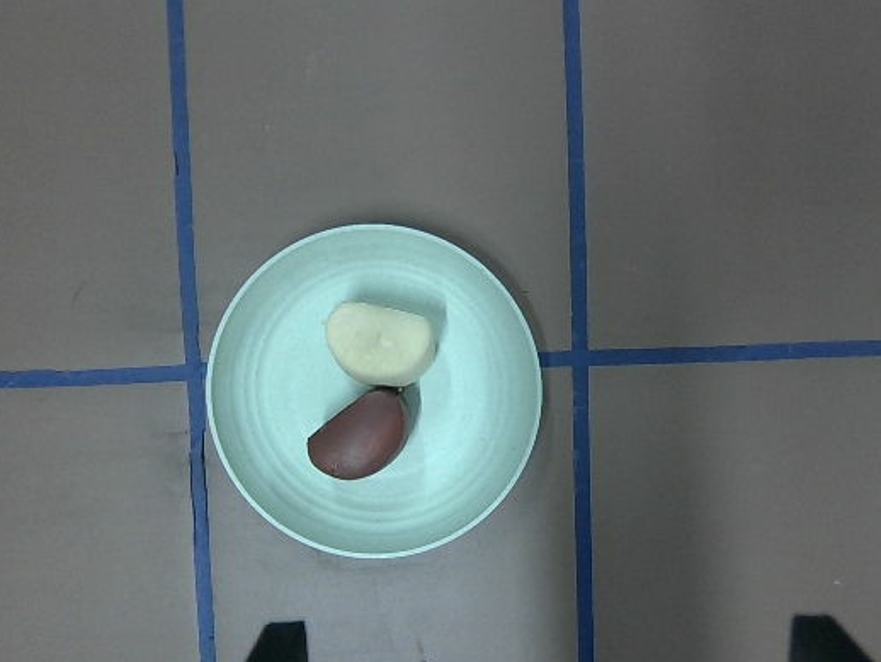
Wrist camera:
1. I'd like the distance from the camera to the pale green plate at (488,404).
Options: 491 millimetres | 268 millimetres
491 millimetres
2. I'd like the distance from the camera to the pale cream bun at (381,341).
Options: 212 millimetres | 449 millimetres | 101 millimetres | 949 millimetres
449 millimetres
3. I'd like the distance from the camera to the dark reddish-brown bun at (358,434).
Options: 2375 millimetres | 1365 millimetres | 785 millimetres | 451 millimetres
451 millimetres
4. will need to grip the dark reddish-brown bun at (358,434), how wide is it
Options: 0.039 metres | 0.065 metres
0.039 metres
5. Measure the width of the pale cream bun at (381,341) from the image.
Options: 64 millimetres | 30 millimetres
64 millimetres
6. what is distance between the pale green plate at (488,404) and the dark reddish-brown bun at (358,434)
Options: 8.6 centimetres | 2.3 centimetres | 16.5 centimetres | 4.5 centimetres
8.6 centimetres
